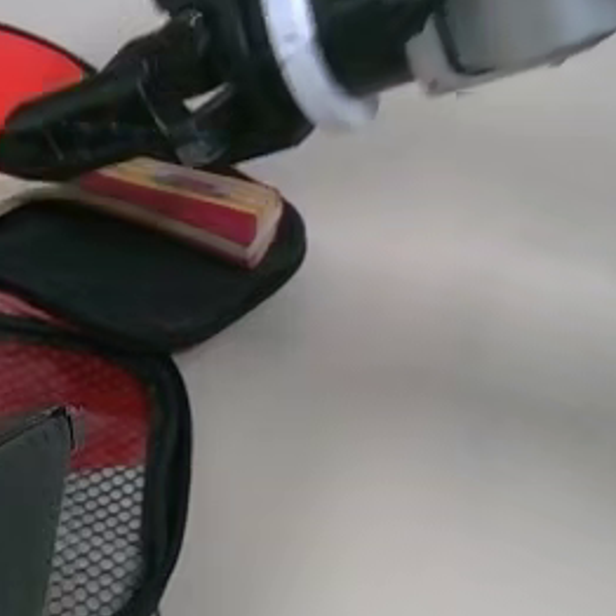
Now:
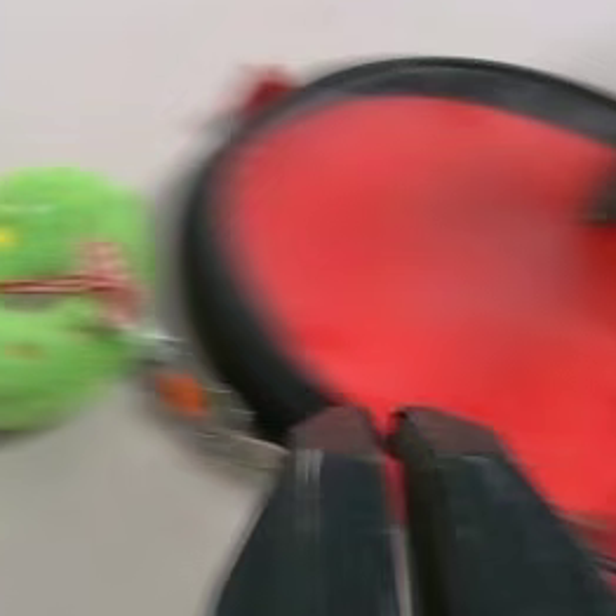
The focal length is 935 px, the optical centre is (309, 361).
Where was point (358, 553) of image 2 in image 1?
on the gripper
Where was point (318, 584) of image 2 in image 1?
on the gripper
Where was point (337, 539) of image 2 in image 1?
on the gripper
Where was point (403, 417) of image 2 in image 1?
on the gripper
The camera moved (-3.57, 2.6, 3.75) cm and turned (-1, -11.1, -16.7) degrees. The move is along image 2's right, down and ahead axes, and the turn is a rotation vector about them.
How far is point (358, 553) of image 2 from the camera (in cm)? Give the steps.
Match in image 1: it moves with the camera, so can't triangulate
Depth by eye ≈ 7.0 cm
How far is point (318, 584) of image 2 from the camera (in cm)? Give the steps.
Match in image 1: it moves with the camera, so can't triangulate
Depth by eye ≈ 6.8 cm
